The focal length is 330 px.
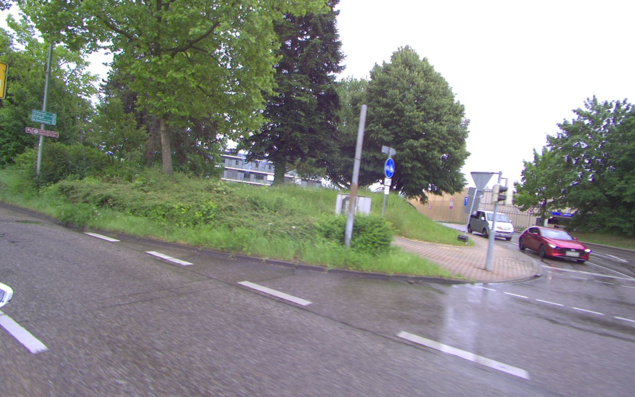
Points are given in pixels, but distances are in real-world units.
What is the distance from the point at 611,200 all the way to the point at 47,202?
4863 centimetres

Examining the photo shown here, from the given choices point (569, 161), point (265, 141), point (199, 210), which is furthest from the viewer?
point (569, 161)

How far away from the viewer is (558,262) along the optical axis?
14773 millimetres

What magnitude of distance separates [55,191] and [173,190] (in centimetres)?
496

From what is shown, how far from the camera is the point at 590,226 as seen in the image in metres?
32.9

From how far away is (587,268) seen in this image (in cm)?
1393

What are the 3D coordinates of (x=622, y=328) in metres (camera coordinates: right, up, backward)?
(5.64, -2.16, -6.06)

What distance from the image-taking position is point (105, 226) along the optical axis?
934 centimetres

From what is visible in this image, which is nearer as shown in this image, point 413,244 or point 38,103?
point 413,244

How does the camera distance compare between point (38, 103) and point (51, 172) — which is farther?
point (38, 103)

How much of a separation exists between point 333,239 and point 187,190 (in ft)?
17.3

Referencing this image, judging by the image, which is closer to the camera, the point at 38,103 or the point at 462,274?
the point at 462,274

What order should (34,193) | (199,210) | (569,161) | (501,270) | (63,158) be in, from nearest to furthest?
1. (199,210)
2. (501,270)
3. (34,193)
4. (63,158)
5. (569,161)

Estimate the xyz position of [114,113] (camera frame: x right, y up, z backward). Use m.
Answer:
(-9.25, 4.07, -14.79)

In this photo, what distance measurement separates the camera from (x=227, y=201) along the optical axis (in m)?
10.2

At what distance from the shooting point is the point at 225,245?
26.7 ft

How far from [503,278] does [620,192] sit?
2833 cm

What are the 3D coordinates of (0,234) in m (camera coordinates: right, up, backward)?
(-6.85, -0.57, -7.02)

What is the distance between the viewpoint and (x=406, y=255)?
9.36 meters

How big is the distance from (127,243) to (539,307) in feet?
31.1

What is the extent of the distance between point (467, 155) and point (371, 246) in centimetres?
2501

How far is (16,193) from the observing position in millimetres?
12642

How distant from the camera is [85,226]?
31.4 feet
